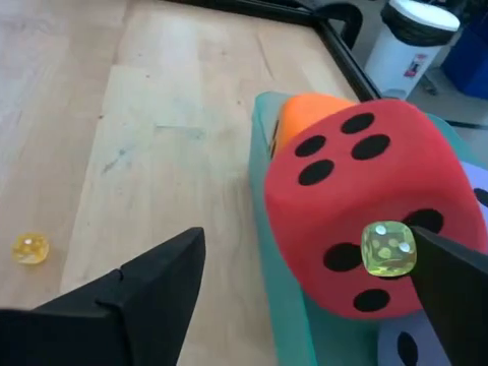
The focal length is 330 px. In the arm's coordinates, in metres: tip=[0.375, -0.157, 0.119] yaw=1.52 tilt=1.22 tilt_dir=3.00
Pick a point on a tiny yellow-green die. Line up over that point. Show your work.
Tiny yellow-green die: pixel (389, 249)
Going straight down, the gripper lands: below the picture
Error right in the picture: about 0.023 m
Error up in the picture: about -0.008 m (measured parallel to the ground, though from here the point appears above the landing spot)
Picture right, in the arm's axes = (cos(yaw), sin(yaw)) = (cos(1.52), sin(1.52)) = (0.051, 0.999)
Picture up, in the arm's axes = (-sin(yaw), cos(yaw)) = (-0.999, 0.051)
Move = error right * picture right + error up * picture up = 0.023 * (0.051, 0.999) + (-0.008) * (-0.999, 0.051) = (0.009, 0.023) m
Target = tip + move = (0.375, -0.157) + (0.009, 0.023) = (0.384, -0.134) m
Distance to move = sqrt(0.009^2 + 0.023^2) = 0.025 m
Lined up already (within 0.02 m)? 0.025 >= 0.02, so no
